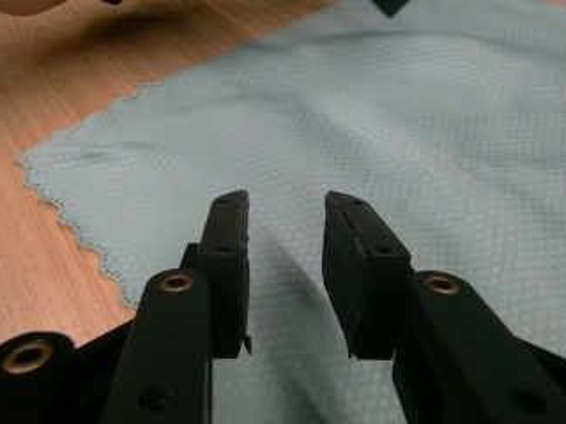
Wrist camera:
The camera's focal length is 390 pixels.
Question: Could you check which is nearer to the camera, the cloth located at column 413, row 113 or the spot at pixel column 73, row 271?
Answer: It's the spot at pixel column 73, row 271.

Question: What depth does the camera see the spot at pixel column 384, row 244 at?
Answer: Estimated at 7.7cm.

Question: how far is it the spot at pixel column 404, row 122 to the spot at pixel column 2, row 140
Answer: ~17.0cm

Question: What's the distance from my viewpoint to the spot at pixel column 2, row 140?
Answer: The depth is 15.6cm.

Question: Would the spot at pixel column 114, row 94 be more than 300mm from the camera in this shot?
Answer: no

